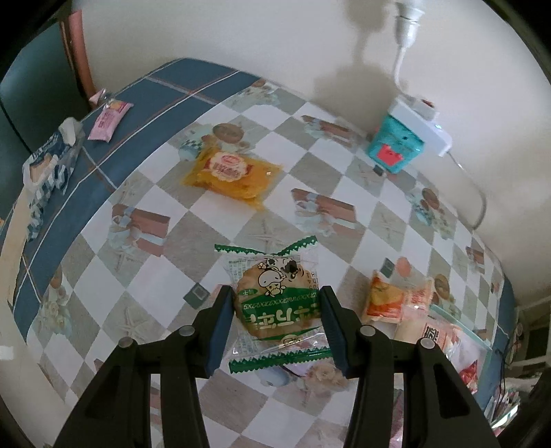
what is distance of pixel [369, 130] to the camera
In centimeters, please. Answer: Somewhere near 35.4 centimetres.
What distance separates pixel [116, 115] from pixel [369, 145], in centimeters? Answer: My estimate is 45.9 centimetres.
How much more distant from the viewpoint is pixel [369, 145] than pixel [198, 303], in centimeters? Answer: Roughly 12.0 centimetres farther from the camera.
